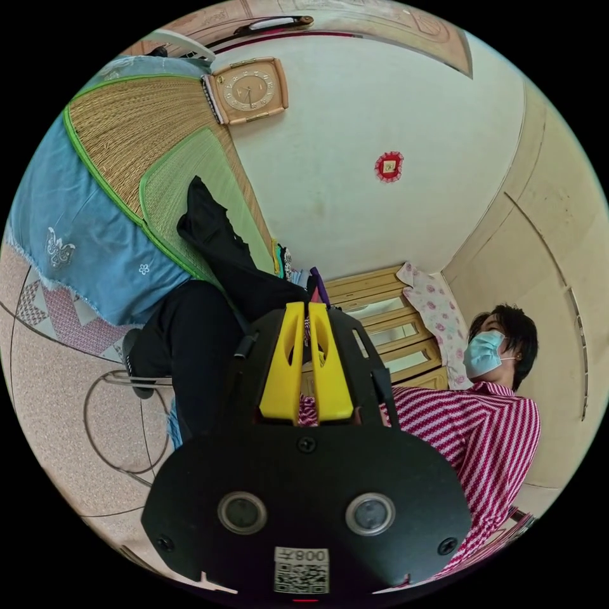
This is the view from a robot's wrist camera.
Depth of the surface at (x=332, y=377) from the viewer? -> 7.4 cm
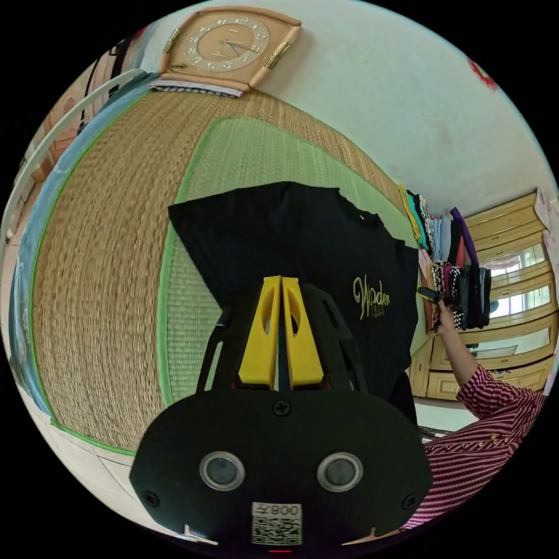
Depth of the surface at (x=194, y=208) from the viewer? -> 20.4 cm
